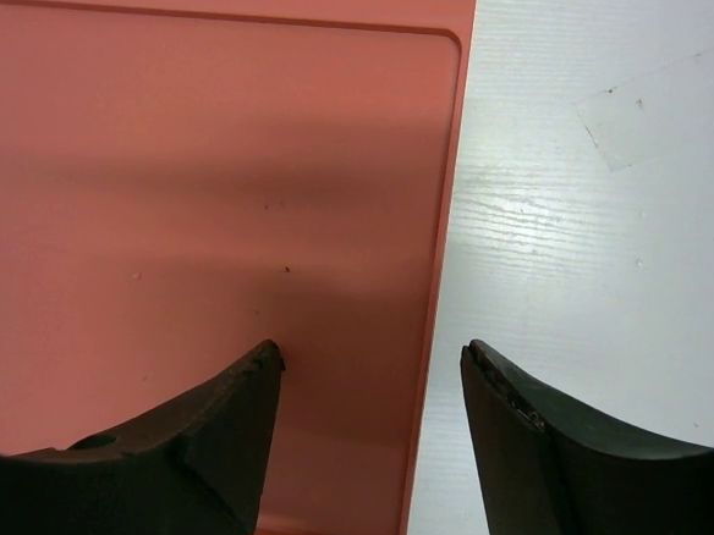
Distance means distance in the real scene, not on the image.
[INFO] range point (303, 523) to point (368, 414): 0.044m
[INFO] deeper object, point (526, 136) vs point (303, 523): point (526, 136)
[INFO] estimated depth of point (372, 145): 0.141m
[INFO] point (404, 378) depth from viewpoint: 0.147m
[INFO] point (368, 414) z distance from camera: 0.149m
